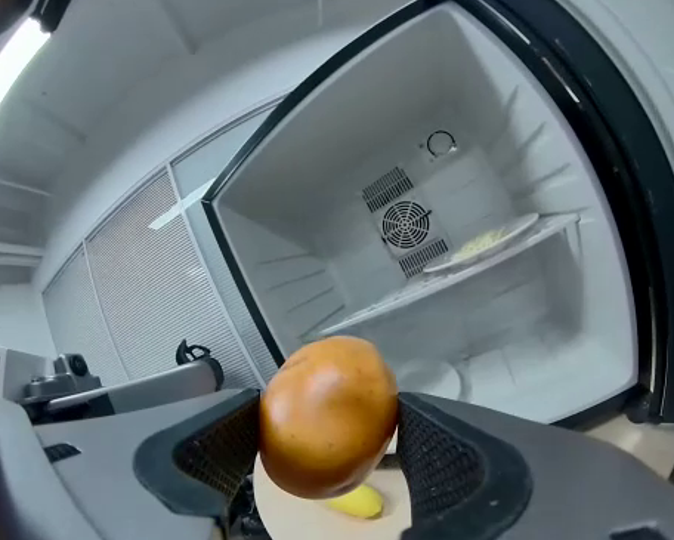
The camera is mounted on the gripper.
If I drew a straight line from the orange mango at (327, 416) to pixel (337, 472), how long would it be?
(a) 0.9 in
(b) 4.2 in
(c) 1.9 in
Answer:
(a)
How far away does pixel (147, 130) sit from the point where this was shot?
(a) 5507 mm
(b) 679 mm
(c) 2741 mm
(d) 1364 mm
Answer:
(d)
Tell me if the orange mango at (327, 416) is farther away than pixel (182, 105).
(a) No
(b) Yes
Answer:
(a)
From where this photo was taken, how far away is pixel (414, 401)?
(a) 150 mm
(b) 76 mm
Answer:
(b)
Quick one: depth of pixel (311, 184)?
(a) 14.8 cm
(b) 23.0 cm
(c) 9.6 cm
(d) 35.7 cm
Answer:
(d)
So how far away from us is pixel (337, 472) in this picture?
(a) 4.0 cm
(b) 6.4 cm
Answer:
(b)
